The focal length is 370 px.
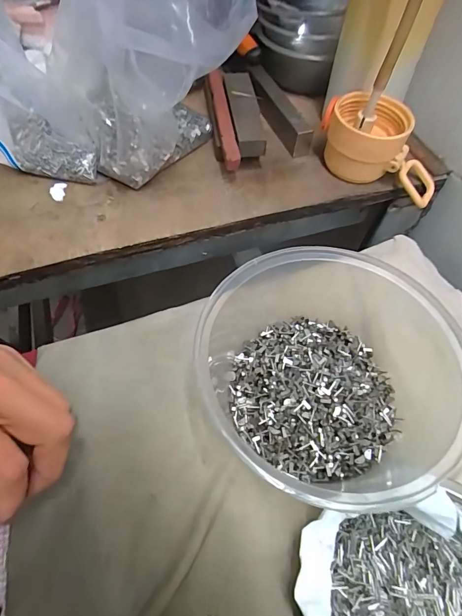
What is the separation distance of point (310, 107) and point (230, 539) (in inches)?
16.13

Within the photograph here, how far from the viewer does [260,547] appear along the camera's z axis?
20.0 centimetres

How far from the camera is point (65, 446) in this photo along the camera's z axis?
0.188m

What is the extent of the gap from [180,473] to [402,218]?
0.997 ft

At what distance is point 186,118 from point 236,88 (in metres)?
0.057

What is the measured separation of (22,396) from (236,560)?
141 mm

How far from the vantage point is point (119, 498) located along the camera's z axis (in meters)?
0.207

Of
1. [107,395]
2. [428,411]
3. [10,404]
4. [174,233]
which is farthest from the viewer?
[174,233]

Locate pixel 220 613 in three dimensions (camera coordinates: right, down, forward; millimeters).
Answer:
(-5, 152, 184)

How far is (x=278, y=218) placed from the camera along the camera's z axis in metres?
0.310

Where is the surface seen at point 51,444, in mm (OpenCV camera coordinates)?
(-89, 67, 183)

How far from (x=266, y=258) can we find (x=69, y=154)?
0.660 ft

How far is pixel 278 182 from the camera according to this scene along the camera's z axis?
326 mm

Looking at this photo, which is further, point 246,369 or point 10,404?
point 246,369

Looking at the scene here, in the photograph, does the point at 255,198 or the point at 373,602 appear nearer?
the point at 373,602

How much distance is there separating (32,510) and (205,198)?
0.246 m

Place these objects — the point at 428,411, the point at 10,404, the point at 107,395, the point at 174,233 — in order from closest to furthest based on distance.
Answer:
the point at 10,404 → the point at 428,411 → the point at 107,395 → the point at 174,233

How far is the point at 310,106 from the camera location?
0.403m

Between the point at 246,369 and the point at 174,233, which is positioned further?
the point at 174,233

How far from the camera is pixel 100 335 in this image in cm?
27.7

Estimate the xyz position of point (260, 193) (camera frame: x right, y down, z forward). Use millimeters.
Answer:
(26, -98, 317)

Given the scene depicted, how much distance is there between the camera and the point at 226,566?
0.646ft

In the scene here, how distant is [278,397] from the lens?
0.229 m
